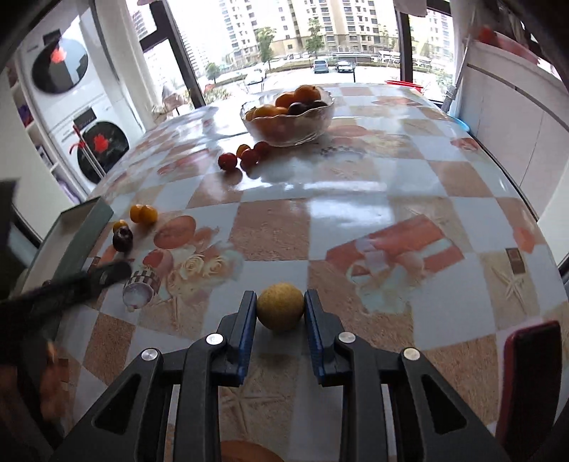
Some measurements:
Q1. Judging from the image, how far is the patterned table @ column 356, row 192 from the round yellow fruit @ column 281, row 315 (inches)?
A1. They're about 5.0 inches apart.

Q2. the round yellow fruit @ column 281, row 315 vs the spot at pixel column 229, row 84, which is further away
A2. The spot at pixel column 229, row 84, I'd say.

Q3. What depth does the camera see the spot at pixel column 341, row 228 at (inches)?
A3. I'd estimate 6.3 inches.

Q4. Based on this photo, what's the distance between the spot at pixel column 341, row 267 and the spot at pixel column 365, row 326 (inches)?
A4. 1.7 inches

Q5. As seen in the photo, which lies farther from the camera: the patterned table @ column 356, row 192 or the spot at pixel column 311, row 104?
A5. The spot at pixel column 311, row 104 lies farther out.

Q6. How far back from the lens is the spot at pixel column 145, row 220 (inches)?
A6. It's roughly 8.2 inches from the lens.

